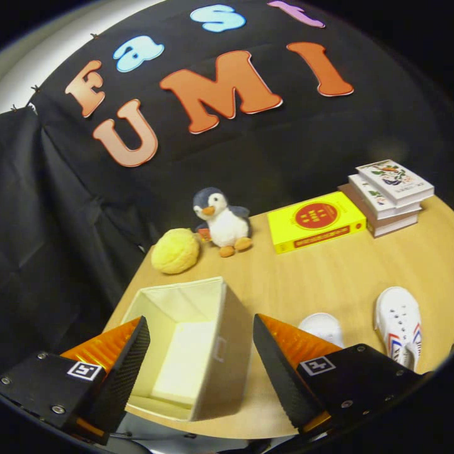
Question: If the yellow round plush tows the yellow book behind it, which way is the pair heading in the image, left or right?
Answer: Left.

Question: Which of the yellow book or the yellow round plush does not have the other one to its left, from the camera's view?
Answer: The yellow round plush.

